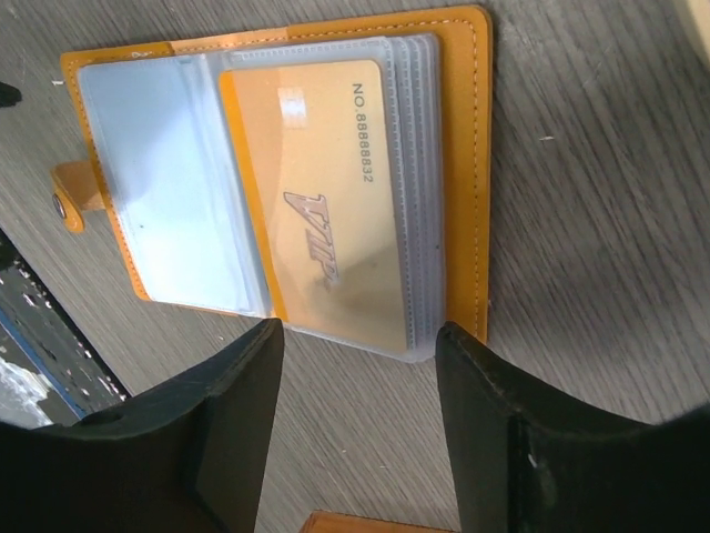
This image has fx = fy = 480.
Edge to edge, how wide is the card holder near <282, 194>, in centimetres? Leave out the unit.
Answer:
9.4
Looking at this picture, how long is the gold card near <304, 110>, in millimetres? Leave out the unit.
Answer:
83
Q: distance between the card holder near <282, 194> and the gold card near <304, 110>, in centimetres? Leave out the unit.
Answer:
2.7
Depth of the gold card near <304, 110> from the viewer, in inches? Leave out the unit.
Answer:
5.0
